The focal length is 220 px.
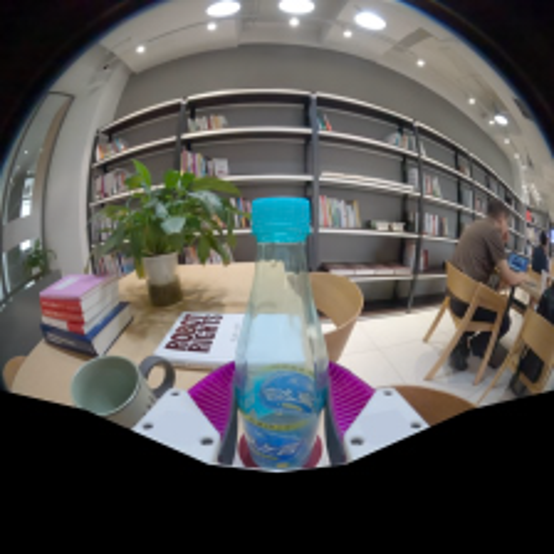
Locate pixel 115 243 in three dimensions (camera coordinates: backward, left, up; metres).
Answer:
(-0.362, 0.351, 0.070)

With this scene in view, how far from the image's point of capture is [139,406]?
0.421ft

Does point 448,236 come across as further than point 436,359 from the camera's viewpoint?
Yes

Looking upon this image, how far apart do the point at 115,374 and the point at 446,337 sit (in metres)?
2.153

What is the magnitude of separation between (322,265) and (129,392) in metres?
1.896

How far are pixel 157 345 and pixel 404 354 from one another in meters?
1.591

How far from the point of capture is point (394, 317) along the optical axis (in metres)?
1.886

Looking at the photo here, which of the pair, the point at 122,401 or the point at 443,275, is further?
the point at 443,275

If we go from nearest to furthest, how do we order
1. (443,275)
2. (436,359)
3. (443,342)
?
(436,359) → (443,342) → (443,275)

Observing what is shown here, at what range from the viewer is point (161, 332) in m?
0.382

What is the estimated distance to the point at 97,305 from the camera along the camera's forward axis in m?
0.300

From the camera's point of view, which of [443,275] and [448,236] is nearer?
[443,275]

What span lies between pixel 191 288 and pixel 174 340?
319mm

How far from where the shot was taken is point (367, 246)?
79.87 inches

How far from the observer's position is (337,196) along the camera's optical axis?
6.008ft

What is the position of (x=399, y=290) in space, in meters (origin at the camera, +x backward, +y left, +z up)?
(-2.152, -1.360, -0.160)

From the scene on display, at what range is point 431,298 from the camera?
2.157m

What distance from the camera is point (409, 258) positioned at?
188.9 centimetres

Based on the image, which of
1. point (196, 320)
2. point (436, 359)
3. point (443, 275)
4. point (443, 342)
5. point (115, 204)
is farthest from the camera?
point (443, 275)

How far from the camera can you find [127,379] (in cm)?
17.5

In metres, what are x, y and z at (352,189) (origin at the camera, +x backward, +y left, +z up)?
(-1.819, -0.693, 0.812)

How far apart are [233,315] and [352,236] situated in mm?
1822

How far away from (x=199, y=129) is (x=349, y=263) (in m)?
1.857
